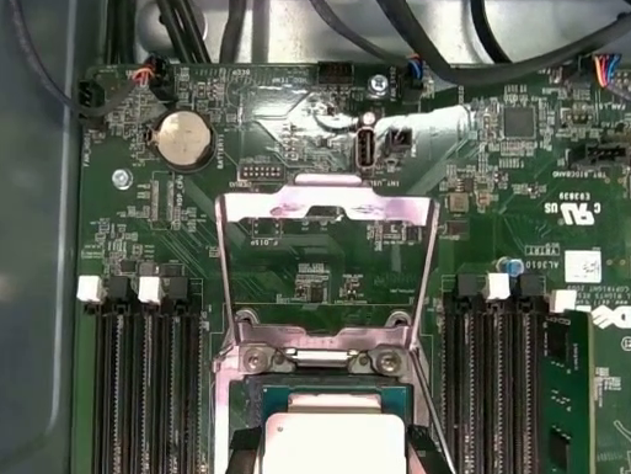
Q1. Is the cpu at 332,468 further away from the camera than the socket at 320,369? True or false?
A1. False.

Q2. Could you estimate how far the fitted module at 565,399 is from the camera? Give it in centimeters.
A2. Roughly 15.4 centimeters.

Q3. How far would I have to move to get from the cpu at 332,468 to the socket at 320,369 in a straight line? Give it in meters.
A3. Roughly 0.033 meters.

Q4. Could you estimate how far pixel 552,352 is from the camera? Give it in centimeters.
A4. Roughly 16.2 centimeters.

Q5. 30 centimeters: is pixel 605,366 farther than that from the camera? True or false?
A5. False.

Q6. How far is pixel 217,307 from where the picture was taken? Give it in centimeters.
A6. Roughly 17.6 centimeters.

